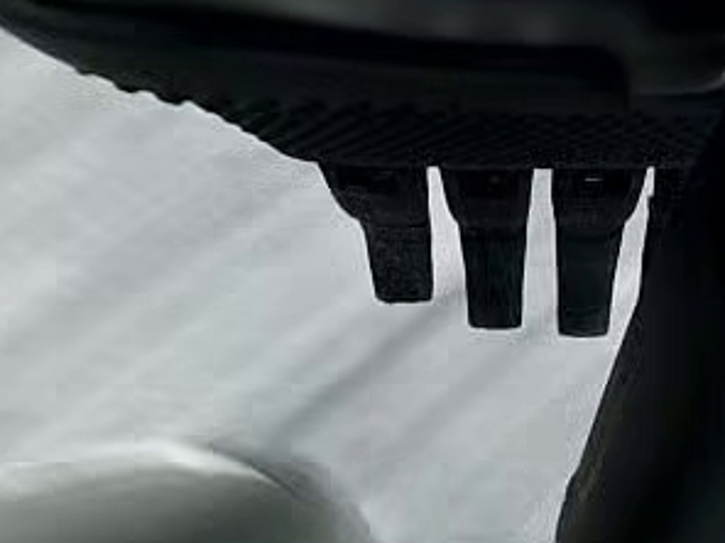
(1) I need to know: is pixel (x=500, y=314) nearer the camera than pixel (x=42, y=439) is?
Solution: yes
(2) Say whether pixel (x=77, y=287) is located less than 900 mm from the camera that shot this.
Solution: yes
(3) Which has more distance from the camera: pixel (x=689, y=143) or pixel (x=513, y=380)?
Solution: pixel (x=513, y=380)
